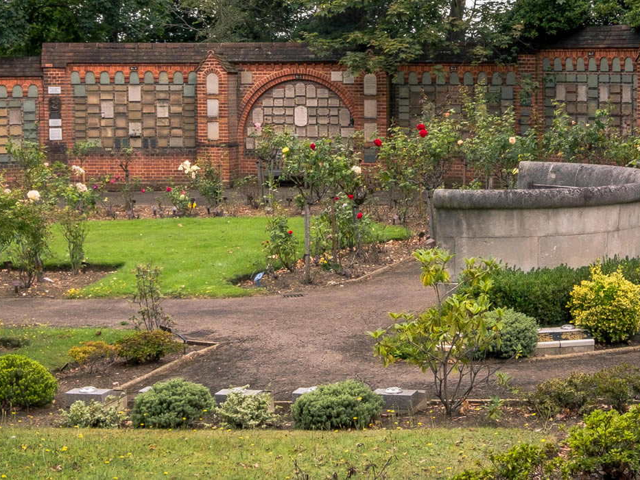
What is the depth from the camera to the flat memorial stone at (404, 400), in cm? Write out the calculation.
Opposite edges: (374, 391), (428, 398)
Physical span parallel to the image plane ≈ 35.0 cm
Apparent span = √((428 - 374)² + (398 - 391)²) = 54 px
Focal length ≈ 1450 px
Depth = focal length · physical span / apparent span = 1450 · 35.0 / 54 = 939.8 cm
